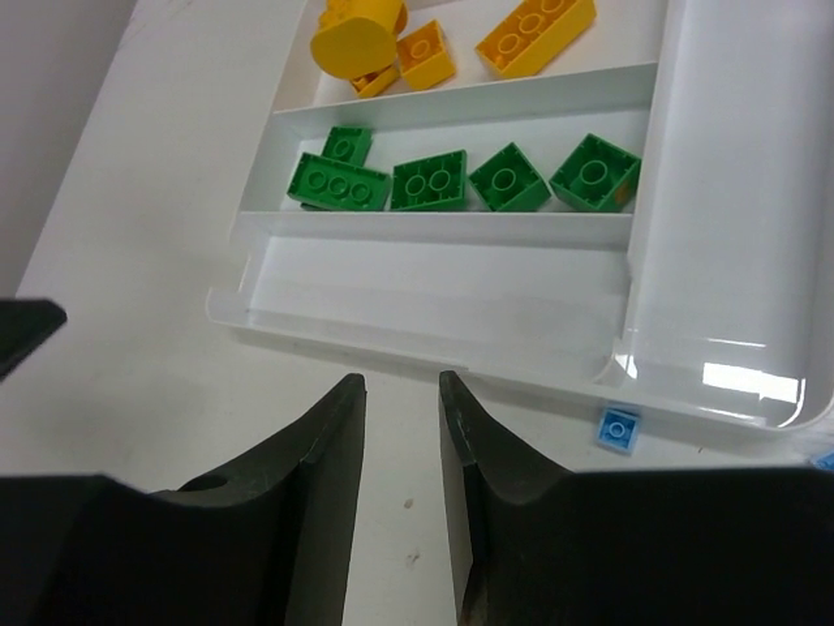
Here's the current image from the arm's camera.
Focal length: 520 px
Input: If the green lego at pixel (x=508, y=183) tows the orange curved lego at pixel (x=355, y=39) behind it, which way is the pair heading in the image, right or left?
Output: right
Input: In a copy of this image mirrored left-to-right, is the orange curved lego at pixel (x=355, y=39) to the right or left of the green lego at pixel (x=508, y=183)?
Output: right
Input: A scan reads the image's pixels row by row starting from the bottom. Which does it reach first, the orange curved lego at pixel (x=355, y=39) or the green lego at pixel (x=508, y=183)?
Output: the green lego
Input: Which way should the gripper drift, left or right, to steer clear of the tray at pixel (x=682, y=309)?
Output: left
